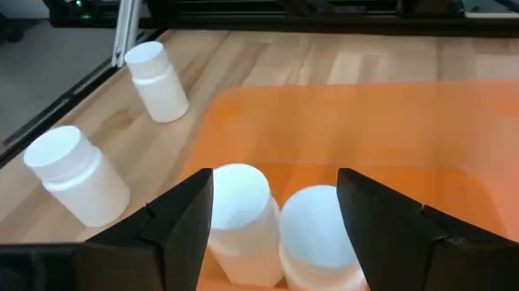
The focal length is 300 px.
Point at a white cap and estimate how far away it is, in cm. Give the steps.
Location: (146, 57)
Edge pixels: (128, 67), (166, 53)
Size in pixels = sqrt((166 - 128)^2 + (67 - 53)^2) = 40 px
Physical size ≈ 3.5 cm
Depth = focal length * physical size / size in pixels = 300 * 3.5 / 40 = 26.2 cm
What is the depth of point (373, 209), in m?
0.082
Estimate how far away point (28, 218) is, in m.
0.238
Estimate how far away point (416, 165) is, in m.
0.213
